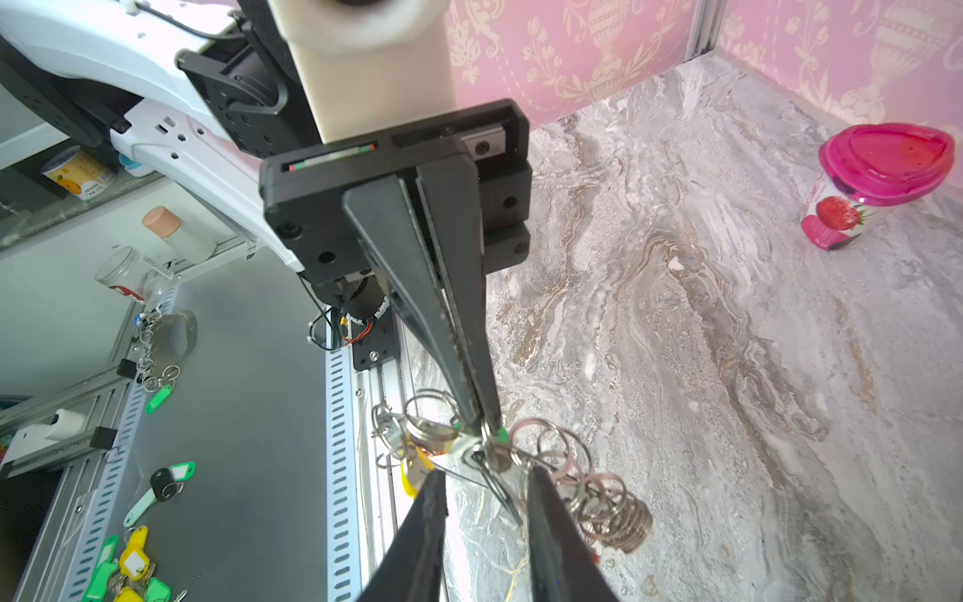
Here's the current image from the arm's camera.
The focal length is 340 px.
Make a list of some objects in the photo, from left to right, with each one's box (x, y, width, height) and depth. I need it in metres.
- clear glass jar: [95, 246, 79, 63]; 0.666 m
- yellow key tag: [119, 526, 31, 55]; 0.422 m
- white bottle: [142, 206, 74, 58]; 0.716 m
- green key tag: [169, 462, 27, 20]; 0.477 m

